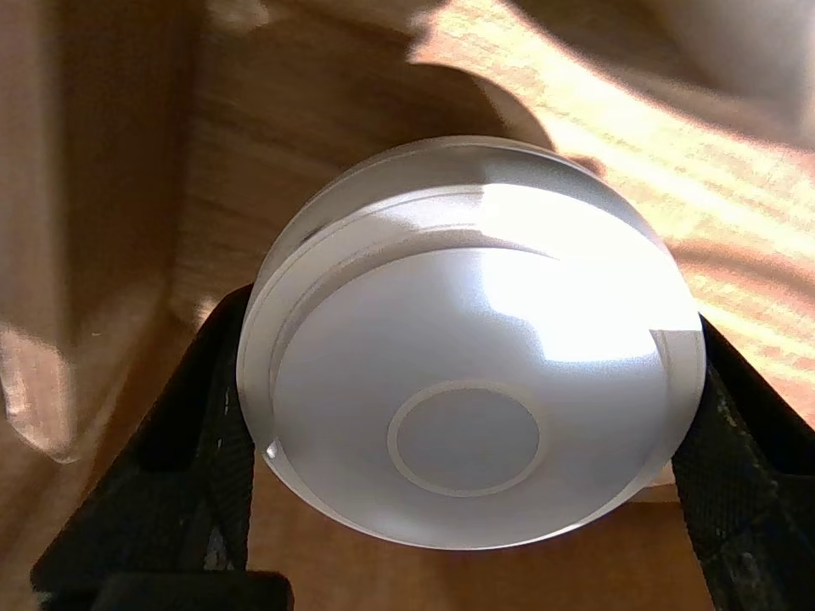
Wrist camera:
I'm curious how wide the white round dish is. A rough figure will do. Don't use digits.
seven centimetres
